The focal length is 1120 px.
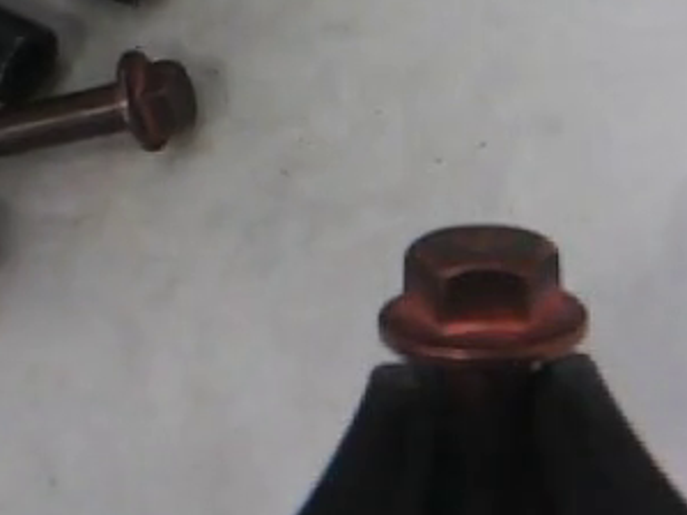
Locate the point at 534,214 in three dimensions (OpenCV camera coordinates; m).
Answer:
(0.038, -0.008, 0.222)

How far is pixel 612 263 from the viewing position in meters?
0.220

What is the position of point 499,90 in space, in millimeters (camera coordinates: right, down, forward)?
(31, -33, 224)

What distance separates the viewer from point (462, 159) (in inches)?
8.84

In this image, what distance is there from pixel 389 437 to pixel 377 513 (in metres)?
0.012

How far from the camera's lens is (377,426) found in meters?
0.106

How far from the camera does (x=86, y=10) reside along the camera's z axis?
234mm

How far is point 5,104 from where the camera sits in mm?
229

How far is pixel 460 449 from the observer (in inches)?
4.13

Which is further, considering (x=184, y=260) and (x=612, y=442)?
(x=184, y=260)

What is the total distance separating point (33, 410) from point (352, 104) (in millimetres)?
85

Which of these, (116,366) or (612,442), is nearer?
(612,442)

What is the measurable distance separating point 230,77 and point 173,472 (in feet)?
0.255

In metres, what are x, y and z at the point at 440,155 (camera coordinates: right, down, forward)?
(0.019, -0.020, 0.225)

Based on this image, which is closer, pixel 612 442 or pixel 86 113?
pixel 612 442

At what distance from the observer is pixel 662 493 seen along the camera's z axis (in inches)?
3.60

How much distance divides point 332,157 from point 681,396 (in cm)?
8.3

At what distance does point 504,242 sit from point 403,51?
0.420ft

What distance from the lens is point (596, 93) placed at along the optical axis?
0.726 ft

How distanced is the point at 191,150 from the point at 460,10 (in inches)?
2.42

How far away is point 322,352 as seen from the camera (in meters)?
0.227
